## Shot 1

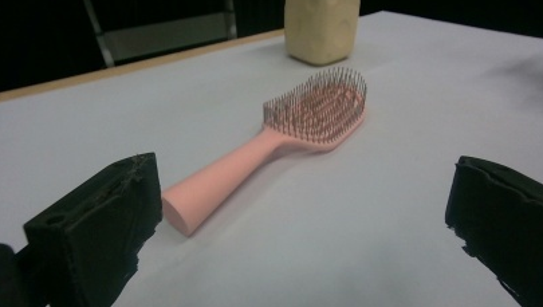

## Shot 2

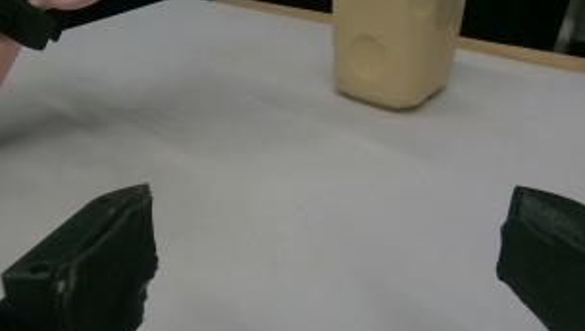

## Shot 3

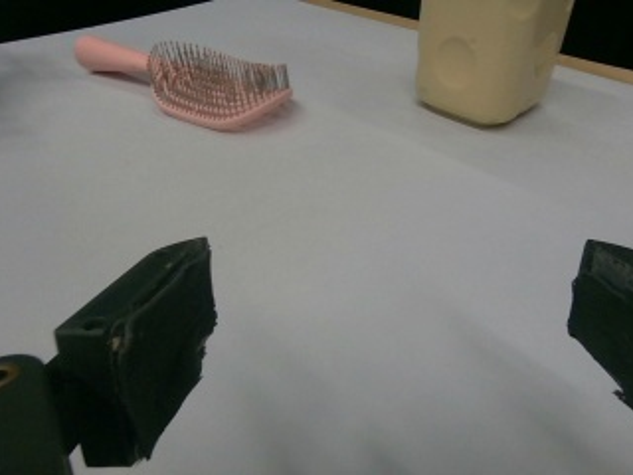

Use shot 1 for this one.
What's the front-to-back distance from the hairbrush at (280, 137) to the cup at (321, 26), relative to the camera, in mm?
141
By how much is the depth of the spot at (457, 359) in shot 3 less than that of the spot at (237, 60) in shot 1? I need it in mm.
268
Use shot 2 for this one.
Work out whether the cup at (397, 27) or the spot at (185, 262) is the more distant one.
cup at (397, 27)
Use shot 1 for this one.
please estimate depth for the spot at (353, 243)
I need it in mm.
173
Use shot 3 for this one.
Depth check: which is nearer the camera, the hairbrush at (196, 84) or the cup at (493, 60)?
cup
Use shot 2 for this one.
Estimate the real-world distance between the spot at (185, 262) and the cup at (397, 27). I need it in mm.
209
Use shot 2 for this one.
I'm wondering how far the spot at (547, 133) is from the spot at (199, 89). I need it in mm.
285
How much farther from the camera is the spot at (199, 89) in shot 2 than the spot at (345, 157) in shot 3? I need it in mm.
109
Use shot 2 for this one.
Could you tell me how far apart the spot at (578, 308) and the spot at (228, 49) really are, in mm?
449
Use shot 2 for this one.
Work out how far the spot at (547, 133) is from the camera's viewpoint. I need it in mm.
299
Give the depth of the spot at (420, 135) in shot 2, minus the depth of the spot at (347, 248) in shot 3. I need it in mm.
92
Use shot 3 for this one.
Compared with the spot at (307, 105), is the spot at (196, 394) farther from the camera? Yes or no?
No.
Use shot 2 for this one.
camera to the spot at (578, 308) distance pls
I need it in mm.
72
